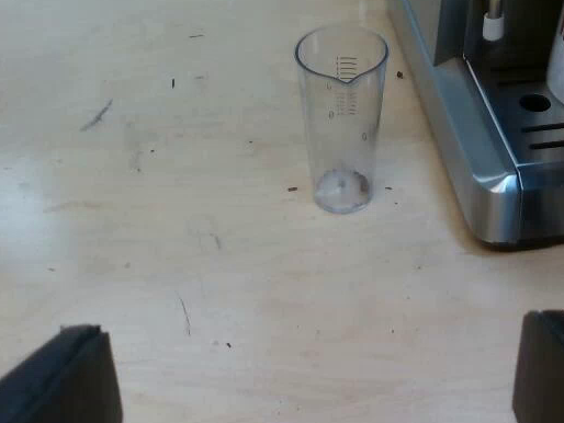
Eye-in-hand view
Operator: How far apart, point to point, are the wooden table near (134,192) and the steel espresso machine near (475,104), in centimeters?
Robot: Approximately 23.8 cm.
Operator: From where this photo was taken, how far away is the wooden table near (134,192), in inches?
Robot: Approximately 18.5 in.
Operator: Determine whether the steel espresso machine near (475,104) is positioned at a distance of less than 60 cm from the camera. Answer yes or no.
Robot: Yes.
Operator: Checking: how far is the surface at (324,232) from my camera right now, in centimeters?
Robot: Approximately 42.9 cm.
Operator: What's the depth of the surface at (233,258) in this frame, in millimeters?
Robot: Approximately 421 mm.
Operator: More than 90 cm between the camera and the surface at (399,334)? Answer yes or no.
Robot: No.
